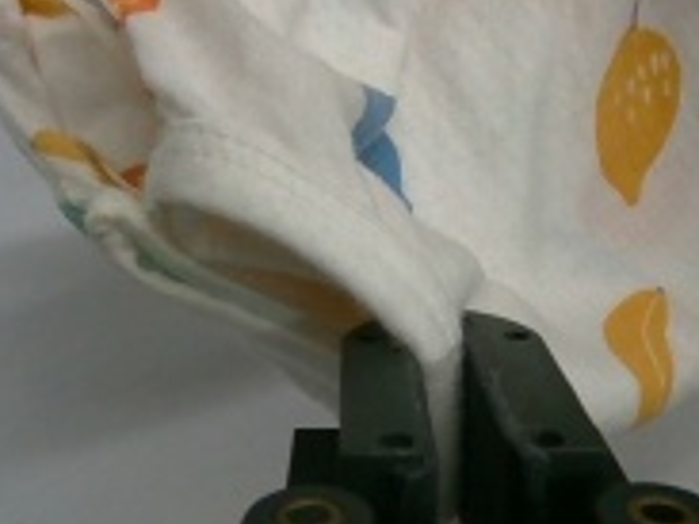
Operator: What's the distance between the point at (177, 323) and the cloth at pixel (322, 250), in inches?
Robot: 5.7 inches
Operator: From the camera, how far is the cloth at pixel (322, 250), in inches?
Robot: 3.5 inches
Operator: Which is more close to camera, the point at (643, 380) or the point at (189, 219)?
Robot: the point at (189, 219)
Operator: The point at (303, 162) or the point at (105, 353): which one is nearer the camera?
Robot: the point at (303, 162)
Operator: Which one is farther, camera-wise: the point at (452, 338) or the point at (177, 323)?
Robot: the point at (177, 323)
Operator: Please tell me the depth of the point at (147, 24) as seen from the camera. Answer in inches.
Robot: 3.7 inches
